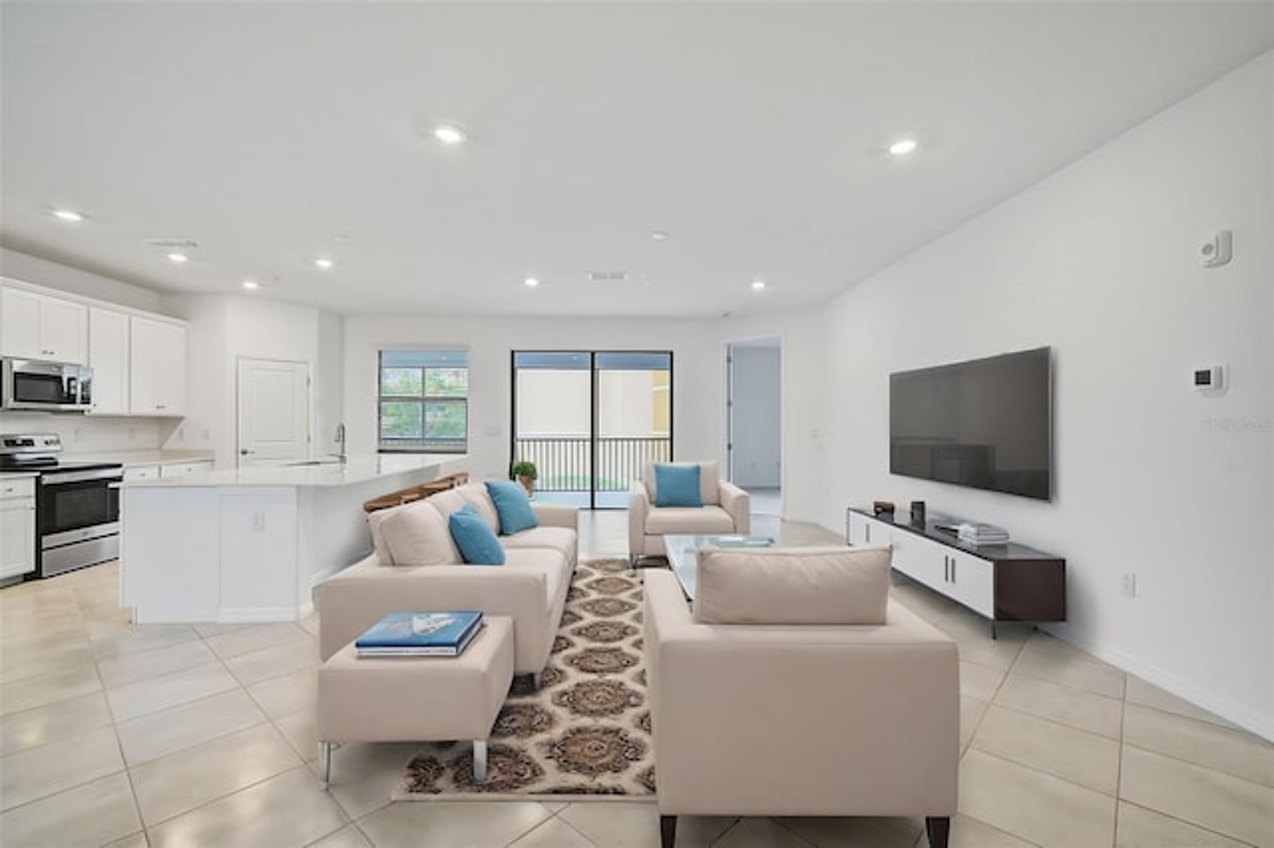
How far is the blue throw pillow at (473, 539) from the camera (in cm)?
274.8
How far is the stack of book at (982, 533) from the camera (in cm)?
340.0
